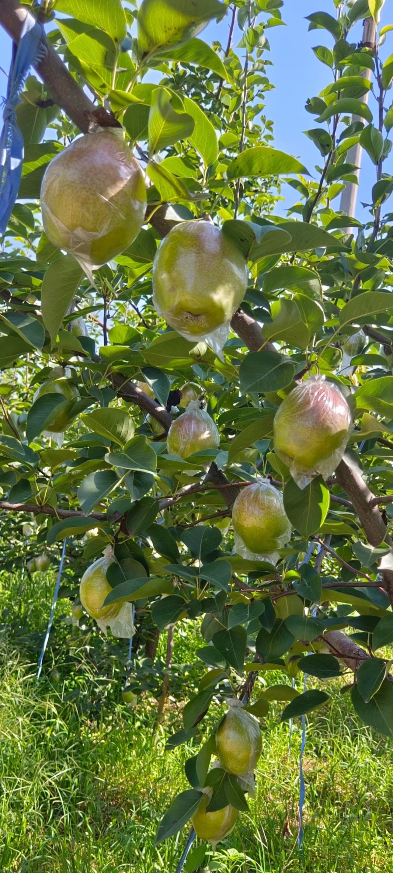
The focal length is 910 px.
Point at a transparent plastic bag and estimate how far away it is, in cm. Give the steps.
Location: (94, 197)
Opposite edges: (86, 274), (100, 127)
Span in pixels = sqrt((100 - 86)^2 + (274 - 127)^2) = 148 px
True span ≈ 14.7 cm
Distance from the camera = focal length * true span / span in pixels = 910 * 14.7 / 148 = 90.4 cm
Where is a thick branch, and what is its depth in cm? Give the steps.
Location: (141, 399)
Opposite edges: (111, 375), (170, 423)
Span in pixels = sqrt((170 - 111)^2 + (423 - 375)^2) = 76 px
True span ≈ 11.9 cm
Distance from the camera = focal length * true span / span in pixels = 910 * 11.9 / 76 = 142.5 cm
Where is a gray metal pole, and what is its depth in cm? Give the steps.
Location: (357, 149)
Opposite edges: (347, 231), (371, 18)
Span in pixels = sqrt((371 - 347)^2 + (231 - 18)^2) = 214 px
True span ≈ 64.6 cm
Distance from the camera = focal length * true span / span in pixels = 910 * 64.6 / 214 = 274.7 cm
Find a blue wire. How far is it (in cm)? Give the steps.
Location: (302, 733)
Opposite edges: (299, 846), (310, 545)
Span in pixels = sqrt((310 - 299)^2 + (846 - 545)^2) = 301 px
True span ≈ 71.1 cm
Distance from the camera = focal length * true span / span in pixels = 910 * 71.1 / 301 = 215.0 cm
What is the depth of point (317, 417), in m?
1.03
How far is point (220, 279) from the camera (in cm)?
96.8
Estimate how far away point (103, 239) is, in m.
0.93
